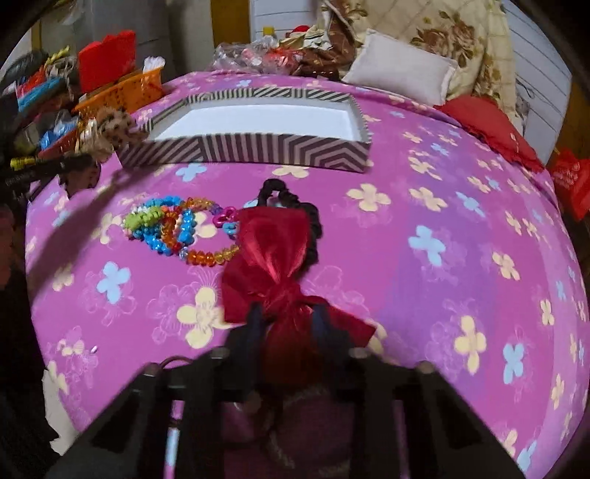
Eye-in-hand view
Relative to the surface at (x=336, y=318), how far back does the surface at (x=179, y=184) sit? Reply in plain English.
The surface at (x=179, y=184) is 10.2 cm farther back.

In this picture, how far from the camera is the surface at (x=296, y=362)? Reply in plain English.
Roughly 9.9 cm from the viewpoint.

dist the surface at (x=451, y=298) to the surface at (x=281, y=324)? Reply in plain English.
It's about 12.8 cm.

Checking: how far is the surface at (x=281, y=324) from my camera right now? Reply in plain English.
Estimated at 10.8 cm.

What's the distance from my viewpoint to the surface at (x=451, y=298)? Reply in plain English.
The camera is 13.2 cm from the surface at (x=451, y=298).

distance from the surface at (x=296, y=362) to the surface at (x=134, y=200)? Reply in plain English.
Straight line: 22.8 cm.

